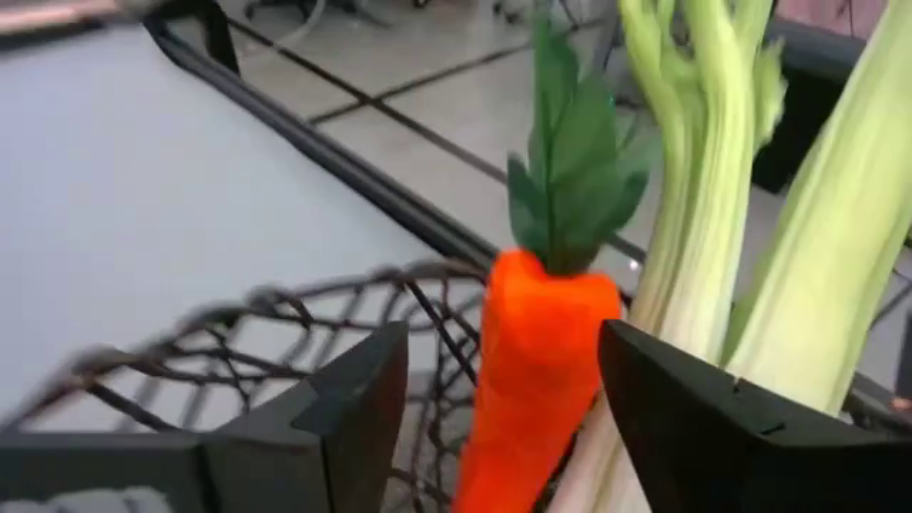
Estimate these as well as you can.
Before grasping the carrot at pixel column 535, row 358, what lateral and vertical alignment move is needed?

right by 1.0cm, down by 1.2cm

